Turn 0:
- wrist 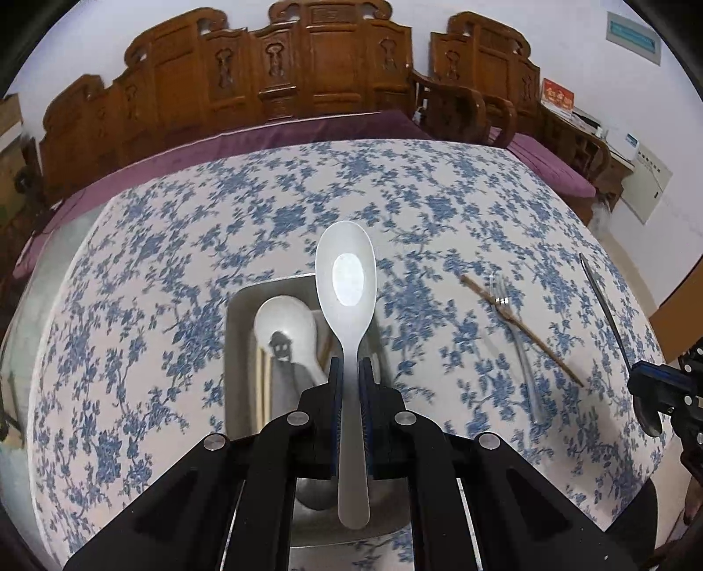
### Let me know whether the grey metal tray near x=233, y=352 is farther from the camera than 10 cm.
yes

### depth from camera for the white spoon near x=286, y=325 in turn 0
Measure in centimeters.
approx. 23.9 cm

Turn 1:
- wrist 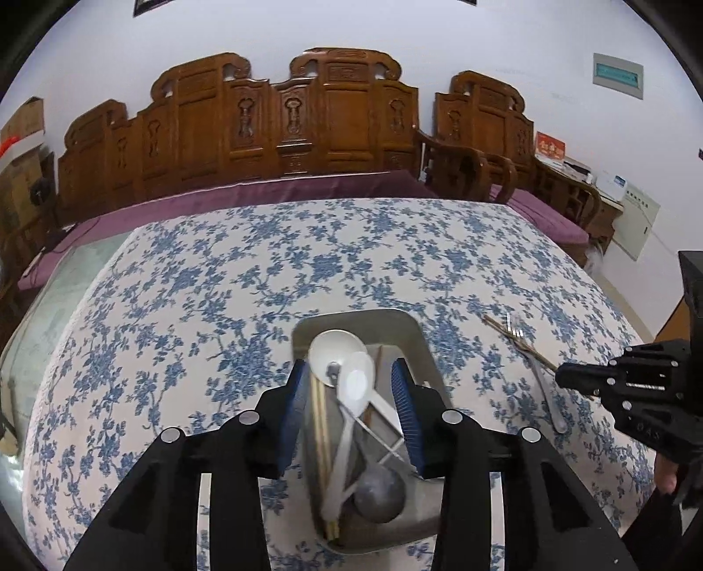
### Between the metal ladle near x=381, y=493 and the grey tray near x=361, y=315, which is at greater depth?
the grey tray

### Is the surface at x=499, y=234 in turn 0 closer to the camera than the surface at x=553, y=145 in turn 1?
yes

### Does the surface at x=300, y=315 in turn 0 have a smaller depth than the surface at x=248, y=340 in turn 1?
yes

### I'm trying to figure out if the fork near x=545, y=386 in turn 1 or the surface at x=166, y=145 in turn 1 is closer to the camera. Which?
the fork near x=545, y=386 in turn 1

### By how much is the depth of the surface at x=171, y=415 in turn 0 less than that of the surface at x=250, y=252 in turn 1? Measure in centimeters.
23.4 cm

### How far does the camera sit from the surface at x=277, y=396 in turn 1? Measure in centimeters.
approx. 9.1 cm

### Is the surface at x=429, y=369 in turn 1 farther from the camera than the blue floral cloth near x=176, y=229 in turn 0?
no

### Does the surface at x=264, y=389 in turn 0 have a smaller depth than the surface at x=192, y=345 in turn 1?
yes

